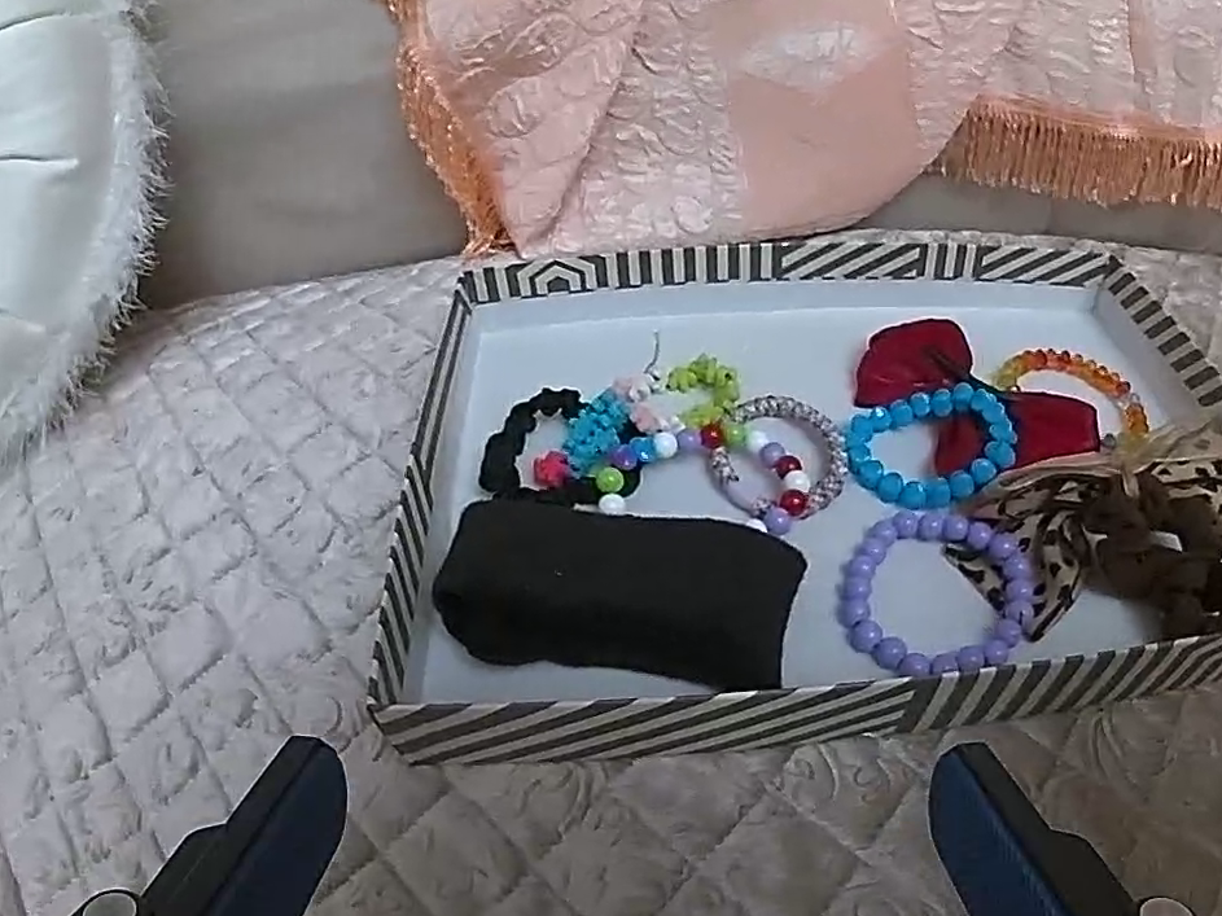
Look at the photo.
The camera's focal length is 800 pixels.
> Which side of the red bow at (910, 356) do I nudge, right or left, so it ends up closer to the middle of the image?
Right.
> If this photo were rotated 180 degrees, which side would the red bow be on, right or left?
Left.
